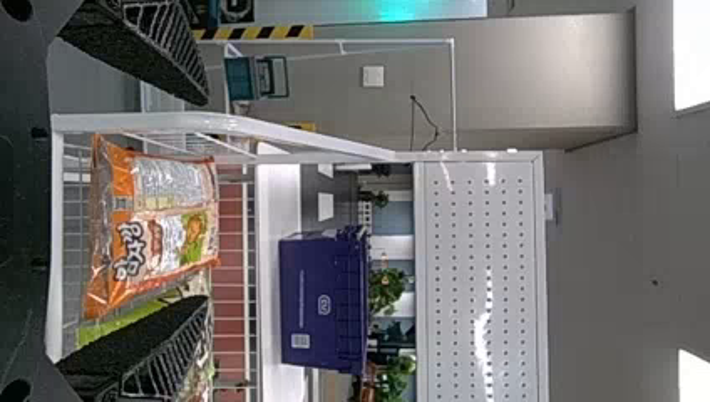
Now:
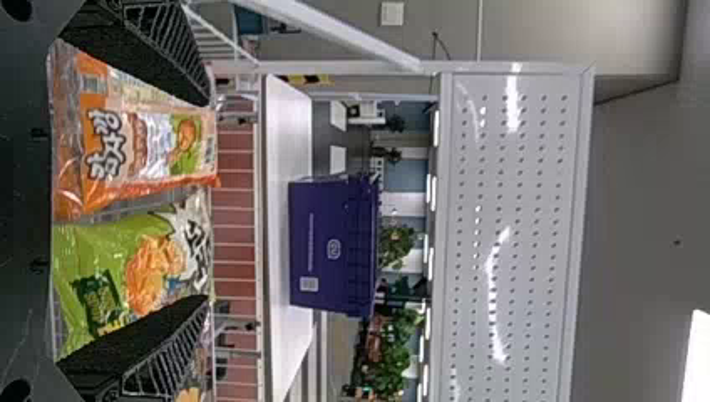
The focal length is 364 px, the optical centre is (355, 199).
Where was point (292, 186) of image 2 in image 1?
[282, 244]
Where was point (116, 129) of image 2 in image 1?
[138, 236]
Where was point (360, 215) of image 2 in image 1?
[349, 271]
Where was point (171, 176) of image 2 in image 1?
[180, 267]
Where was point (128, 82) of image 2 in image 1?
[149, 196]
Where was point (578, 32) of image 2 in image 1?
[544, 90]
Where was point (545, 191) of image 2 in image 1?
[510, 261]
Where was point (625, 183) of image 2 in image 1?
[601, 225]
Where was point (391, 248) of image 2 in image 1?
[381, 293]
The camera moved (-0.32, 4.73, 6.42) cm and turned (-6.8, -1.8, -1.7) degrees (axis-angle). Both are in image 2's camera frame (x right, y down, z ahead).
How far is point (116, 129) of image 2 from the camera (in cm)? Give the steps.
Match in image 1: (138, 236)
Lens distortion: small
Without the rotation = (138, 236) rotated by (6.8, 1.8, 1.7) degrees = (154, 186)
Shift in y = 186 - 129 = 57 px
Pixels from centre = 186 - 199 = -13 px
Depth = (focal length × move down - pixels from centre × move ahead) / shift = (364 × 4.73 - (-13) × 6.42) / 57 = (1721.72 - (-83.46)) / 57 = 1805.18 / 57 = 31.7 cm
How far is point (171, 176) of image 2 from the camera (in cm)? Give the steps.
Match in image 1: (180, 267)
Lens distortion: small
Without the rotation = (180, 267) rotated by (6.8, 1.8, 1.7) degrees = (195, 218)
Shift in y = 218 - 176 = 42 px
Pixels from centre = 218 - 199 = 19 px
Depth = (focal length × move down - pixels from centre × move ahead) / shift = (364 × 4.73 - 19 × 6.42) / 42 = (1721.72 - 121.98) / 42 = 1599.74 / 42 = 38.1 cm
